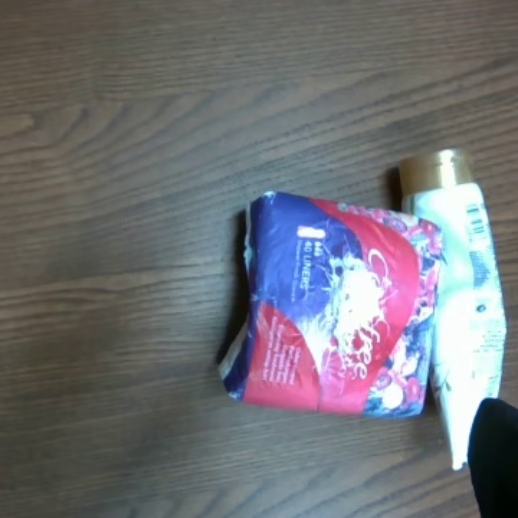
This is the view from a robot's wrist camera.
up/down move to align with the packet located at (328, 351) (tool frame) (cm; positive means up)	-10
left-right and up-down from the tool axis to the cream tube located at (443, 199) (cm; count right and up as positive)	(15, -3)
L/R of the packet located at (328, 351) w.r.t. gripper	right
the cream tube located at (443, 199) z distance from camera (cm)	31
